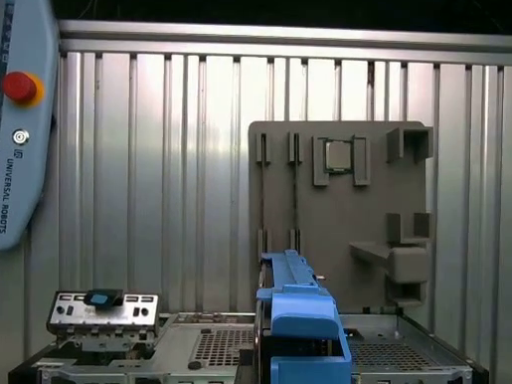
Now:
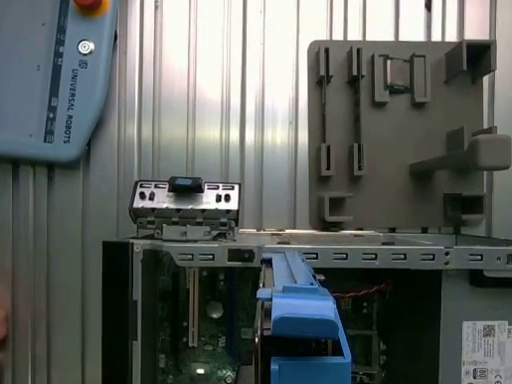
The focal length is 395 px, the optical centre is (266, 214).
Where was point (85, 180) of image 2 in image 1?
[26, 262]
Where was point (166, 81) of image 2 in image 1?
[106, 162]
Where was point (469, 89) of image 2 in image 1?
[412, 169]
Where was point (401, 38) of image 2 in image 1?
[343, 114]
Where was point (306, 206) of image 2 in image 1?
[247, 286]
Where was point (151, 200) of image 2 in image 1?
[69, 315]
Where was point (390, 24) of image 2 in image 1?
[332, 99]
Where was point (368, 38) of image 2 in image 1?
[309, 116]
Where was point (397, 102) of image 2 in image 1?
[337, 184]
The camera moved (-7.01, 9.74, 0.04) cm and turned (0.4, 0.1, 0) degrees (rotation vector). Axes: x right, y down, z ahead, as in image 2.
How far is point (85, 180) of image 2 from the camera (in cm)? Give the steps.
In image 1: (26, 262)
Lens distortion: small
Without the rotation = (26, 262) rotated by (-0.4, -0.1, 0) degrees = (25, 265)
Shift in y = 265 - 180 = 85 px
Pixels from centre = 265 - 214 = 51 px
Depth = (focal length · move down - pixels from centre · move ahead) / shift = (395 · 9.74 - 51 · 0.04) / 85 = (3847.3 - 2.04) / 85 = 3845.26 / 85 = 45.2 cm
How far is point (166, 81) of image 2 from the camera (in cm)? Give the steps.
In image 1: (106, 162)
Lens distortion: small
Without the rotation = (106, 162) rotated by (-0.4, -0.1, 0) degrees = (105, 165)
Shift in y = 165 - 81 = 84 px
Pixels from centre = 165 - 214 = -49 px
Depth = (focal length · move down - pixels from centre · move ahead) / shift = (395 · 9.74 - (-49) · 0.04) / 84 = (3847.3 - (-1.96)) / 84 = 3849.26 / 84 = 45.8 cm
